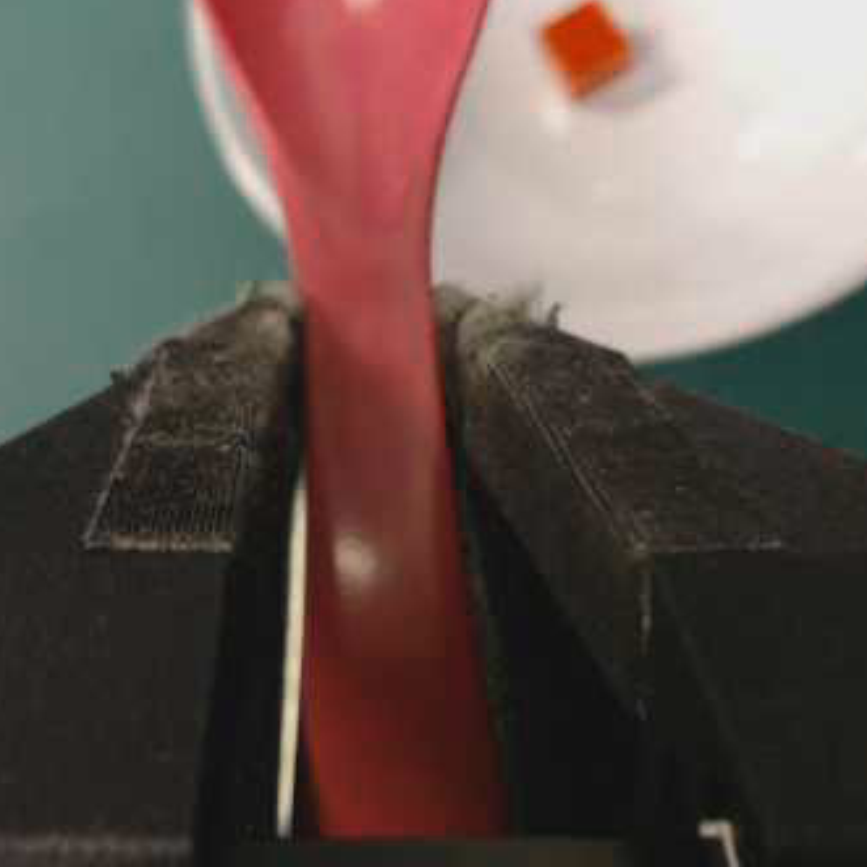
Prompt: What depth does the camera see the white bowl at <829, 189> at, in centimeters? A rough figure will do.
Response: 32 centimeters

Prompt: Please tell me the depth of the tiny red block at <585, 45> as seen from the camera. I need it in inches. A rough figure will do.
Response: 14 inches

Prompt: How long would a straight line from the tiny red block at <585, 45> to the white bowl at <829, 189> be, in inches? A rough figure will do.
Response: 2 inches

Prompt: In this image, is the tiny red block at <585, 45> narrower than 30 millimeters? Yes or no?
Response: yes

